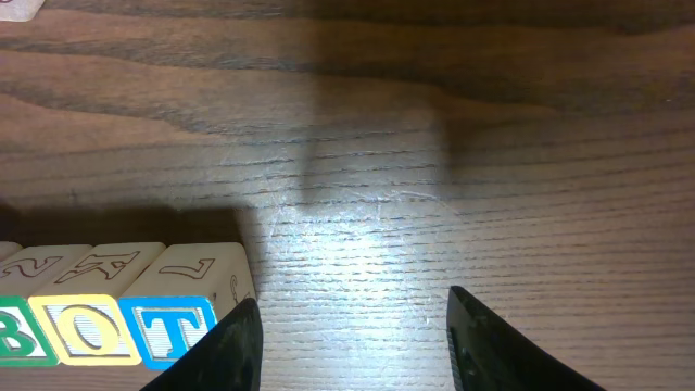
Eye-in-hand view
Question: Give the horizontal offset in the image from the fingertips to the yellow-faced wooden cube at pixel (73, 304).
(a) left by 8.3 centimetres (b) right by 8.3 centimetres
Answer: a

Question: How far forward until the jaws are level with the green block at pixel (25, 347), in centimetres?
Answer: 1.3 centimetres

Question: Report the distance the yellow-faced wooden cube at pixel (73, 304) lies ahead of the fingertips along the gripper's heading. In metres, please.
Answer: 0.011 metres

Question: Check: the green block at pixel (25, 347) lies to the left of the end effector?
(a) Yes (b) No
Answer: a

